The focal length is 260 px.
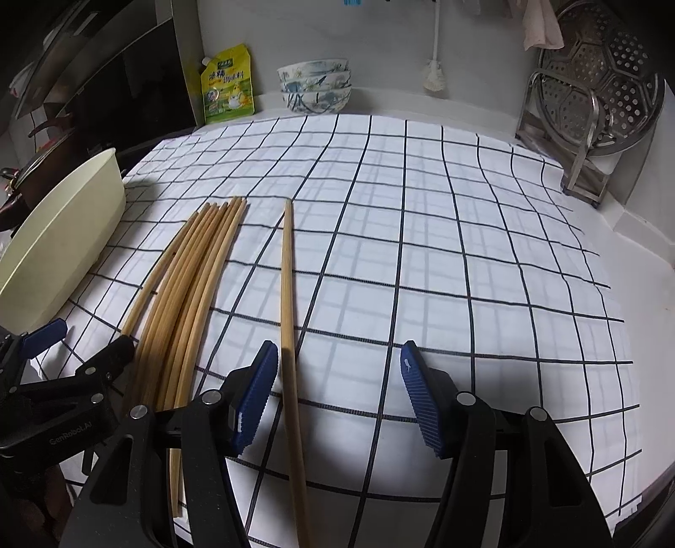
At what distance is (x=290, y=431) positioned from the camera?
105 mm

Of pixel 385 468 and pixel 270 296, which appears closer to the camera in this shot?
pixel 385 468

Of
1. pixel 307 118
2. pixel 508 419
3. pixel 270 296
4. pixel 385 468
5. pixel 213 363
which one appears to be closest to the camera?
pixel 508 419

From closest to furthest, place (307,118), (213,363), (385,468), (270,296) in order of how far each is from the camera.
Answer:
(385,468), (213,363), (270,296), (307,118)

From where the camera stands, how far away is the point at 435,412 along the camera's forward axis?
72 mm

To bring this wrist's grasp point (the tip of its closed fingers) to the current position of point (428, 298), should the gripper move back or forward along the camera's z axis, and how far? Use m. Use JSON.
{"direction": "forward", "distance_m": 0.021}

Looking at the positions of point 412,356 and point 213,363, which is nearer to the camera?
point 412,356

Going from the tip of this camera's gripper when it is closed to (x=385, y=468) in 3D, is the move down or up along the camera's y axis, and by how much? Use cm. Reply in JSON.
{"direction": "down", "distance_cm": 4.5}

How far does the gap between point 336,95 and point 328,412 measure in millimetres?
407

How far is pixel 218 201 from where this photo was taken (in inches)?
8.81

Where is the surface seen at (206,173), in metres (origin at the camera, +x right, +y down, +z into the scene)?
(-0.164, -0.141, 0.267)

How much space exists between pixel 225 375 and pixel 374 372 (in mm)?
79

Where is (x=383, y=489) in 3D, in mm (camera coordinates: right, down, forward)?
(20, 90, 88)

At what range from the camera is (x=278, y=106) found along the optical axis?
433 mm

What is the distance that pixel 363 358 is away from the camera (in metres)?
0.13

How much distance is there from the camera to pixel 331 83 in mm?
295

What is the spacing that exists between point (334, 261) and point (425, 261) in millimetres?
61

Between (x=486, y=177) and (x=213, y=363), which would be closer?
(x=213, y=363)

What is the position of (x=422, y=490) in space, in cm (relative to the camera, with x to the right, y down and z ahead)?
(3.8, 9.1, 8.6)

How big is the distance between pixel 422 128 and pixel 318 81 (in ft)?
0.55

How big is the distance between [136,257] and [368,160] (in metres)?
0.26

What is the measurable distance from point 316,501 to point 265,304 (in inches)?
4.42

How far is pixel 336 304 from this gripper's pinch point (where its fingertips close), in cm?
3.4

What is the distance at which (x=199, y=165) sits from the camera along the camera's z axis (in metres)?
0.29

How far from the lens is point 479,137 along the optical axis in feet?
0.82

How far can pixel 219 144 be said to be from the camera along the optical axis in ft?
1.04

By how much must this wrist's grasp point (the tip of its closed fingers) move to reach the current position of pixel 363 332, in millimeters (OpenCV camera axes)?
(12, -12, 10)
